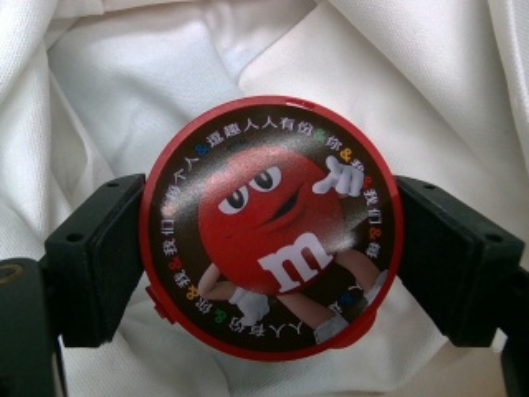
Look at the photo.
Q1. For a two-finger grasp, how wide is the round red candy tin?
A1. 5.5 centimetres.

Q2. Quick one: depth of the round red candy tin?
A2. 7.3 centimetres.

